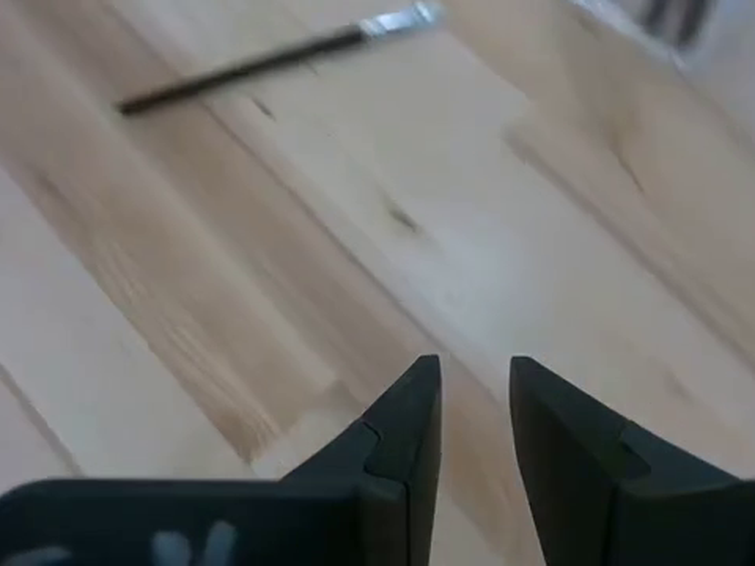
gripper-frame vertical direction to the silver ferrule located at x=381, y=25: up
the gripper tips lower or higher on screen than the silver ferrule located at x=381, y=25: lower
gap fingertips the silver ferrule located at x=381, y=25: 7 in
